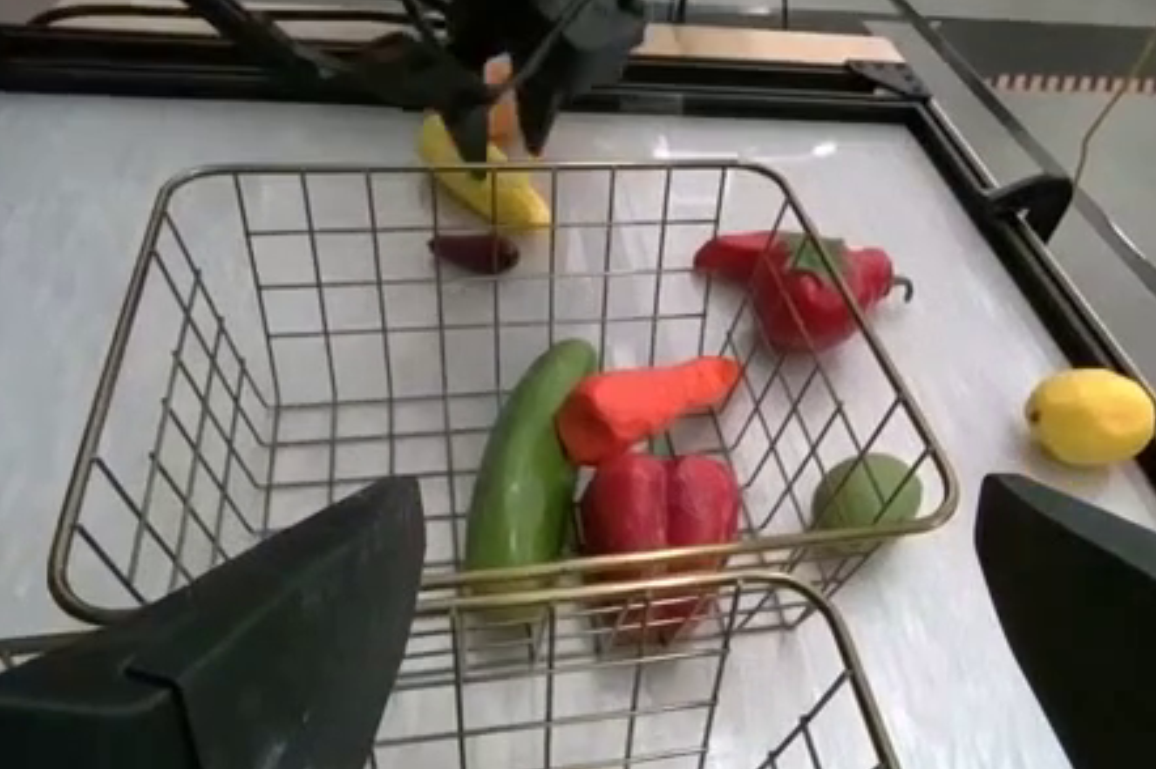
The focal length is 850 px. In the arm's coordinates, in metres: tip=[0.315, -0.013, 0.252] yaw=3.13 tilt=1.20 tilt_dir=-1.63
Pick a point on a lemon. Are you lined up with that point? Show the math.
Lemon: pixel (1091, 414)
Going straight down, the gripper lands: below the picture
Gap right in the picture: about 0.258 m
Gap up in the picture: about 0.246 m
Picture right, in the arm's axes = (cos(yaw), sin(yaw)) = (cos(3.13), sin(3.13)) = (-1.000, 0.012)
Picture up, in the arm's axes = (-sin(yaw), cos(yaw)) = (-0.012, -1.000)
Move = gap right * picture right + gap up * picture up = 0.258 * (-1.000, 0.012) + 0.246 * (-0.012, -1.000) = (-0.261, -0.243) m
Target = tip + move = (0.315, -0.013) + (-0.261, -0.243) = (0.054, -0.256) m
Distance to move = sqrt((-0.261)^2 + (-0.243)^2) = 0.357 m
Lined up (within 0.02 m)? 0.357 >= 0.02, so no
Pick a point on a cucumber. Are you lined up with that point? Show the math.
Cucumber: pixel (527, 474)
Going straight down, the gripper lands: below the picture
Gap right in the picture: about -0.031 m
Gap up in the picture: about 0.174 m
Picture right, in the arm's axes = (cos(yaw), sin(yaw)) = (cos(3.13), sin(3.13)) = (-1.000, 0.012)
Picture up, in the arm's axes = (-sin(yaw), cos(yaw)) = (-0.012, -1.000)
Move = gap right * picture right + gap up * picture up = -0.031 * (-1.000, 0.012) + 0.174 * (-0.012, -1.000) = (0.029, -0.174) m
Target = tip + move = (0.315, -0.013) + (0.029, -0.174) = (0.344, -0.187) m
Distance to move = sqrt(0.029^2 + (-0.174)^2) = 0.176 m
Lined up (within 0.02 m)? 0.176 >= 0.02, so no
